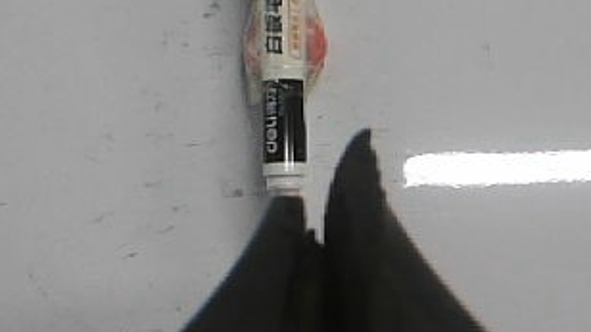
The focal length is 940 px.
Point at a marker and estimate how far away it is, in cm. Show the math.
Location: (284, 37)
Edge pixels: (248, 23), (321, 23)
Size in pixels = 321 − 248 = 73 px
Real size ≈ 2.5 cm
Distance = focal length × real size / size in pixels = 940 × 2.5 / 73 = 32.2 cm
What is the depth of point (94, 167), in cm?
33.6
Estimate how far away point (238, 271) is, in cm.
10.6
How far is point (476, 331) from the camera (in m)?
0.090
